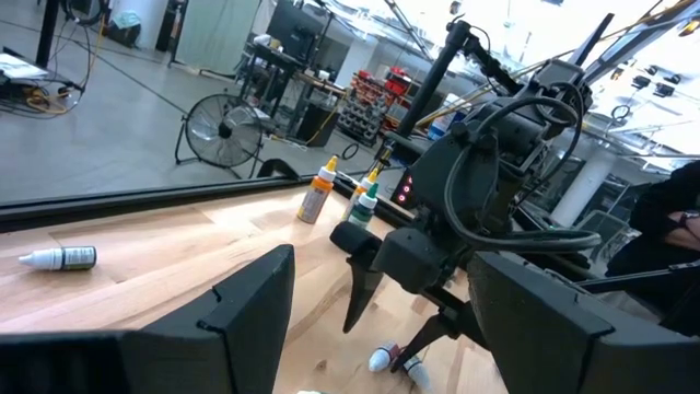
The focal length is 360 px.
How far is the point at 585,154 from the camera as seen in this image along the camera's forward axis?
3.80 meters

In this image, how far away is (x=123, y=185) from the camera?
2.12 meters

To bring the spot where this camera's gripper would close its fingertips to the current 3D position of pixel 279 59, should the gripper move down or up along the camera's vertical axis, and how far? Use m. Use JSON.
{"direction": "up", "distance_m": 1.346}

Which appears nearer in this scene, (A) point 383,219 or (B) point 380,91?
(A) point 383,219

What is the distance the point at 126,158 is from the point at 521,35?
4.18 metres

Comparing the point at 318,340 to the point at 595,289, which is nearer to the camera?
the point at 318,340

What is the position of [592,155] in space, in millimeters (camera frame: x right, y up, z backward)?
(2575, 485, -3781)

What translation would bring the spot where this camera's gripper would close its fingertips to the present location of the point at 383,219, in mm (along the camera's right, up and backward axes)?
(66, -27, -779)

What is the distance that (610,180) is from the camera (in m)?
3.73

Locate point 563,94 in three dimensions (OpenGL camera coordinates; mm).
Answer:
(229, 116, -382)

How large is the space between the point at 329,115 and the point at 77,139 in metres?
2.36

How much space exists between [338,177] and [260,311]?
87.3 centimetres

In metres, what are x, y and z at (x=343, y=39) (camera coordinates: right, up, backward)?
(-0.115, 2.038, -4.470)

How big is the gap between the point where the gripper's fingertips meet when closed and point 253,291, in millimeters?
49

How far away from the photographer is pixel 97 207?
1.276 feet

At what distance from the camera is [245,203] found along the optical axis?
22.75 inches

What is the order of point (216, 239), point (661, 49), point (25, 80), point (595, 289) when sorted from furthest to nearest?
point (661, 49) → point (25, 80) → point (595, 289) → point (216, 239)

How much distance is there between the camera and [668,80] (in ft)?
11.72

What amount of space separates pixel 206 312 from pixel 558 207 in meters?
4.49

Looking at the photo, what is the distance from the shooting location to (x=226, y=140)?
2.75 meters

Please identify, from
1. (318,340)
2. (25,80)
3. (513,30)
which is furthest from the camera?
(513,30)

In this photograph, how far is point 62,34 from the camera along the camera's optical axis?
356.7 centimetres

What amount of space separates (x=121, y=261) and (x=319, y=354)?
0.21 m

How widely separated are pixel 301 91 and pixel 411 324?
370.2 cm

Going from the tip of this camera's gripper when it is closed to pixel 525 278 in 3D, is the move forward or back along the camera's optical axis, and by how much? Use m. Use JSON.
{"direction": "back", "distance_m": 0.026}

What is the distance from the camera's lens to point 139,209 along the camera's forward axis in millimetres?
433

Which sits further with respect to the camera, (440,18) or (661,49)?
(440,18)
